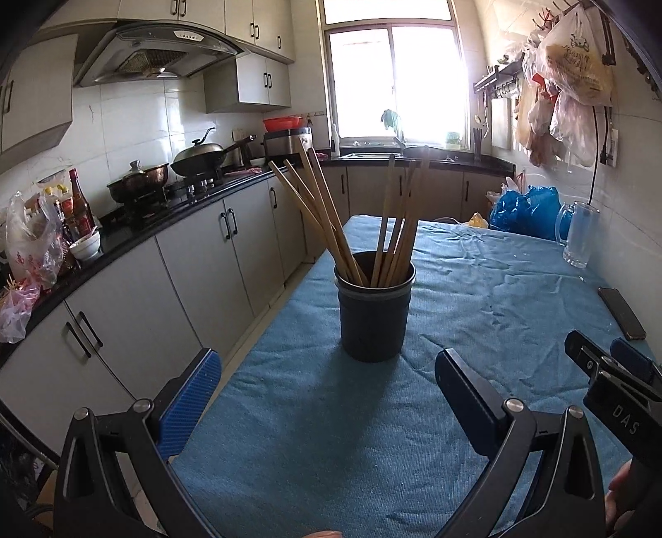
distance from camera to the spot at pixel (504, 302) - 32.7 cm
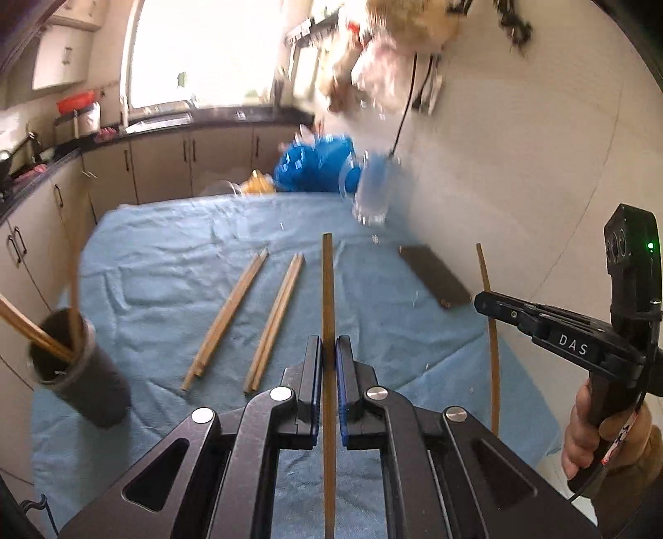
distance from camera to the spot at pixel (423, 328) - 34.0 cm
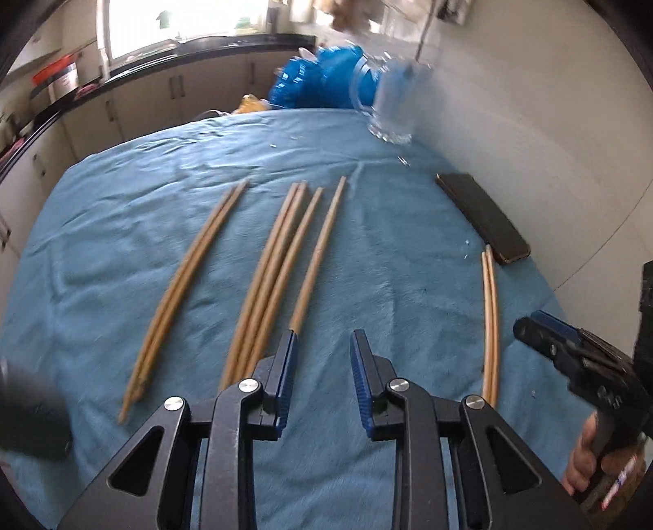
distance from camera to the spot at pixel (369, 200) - 25.9 cm
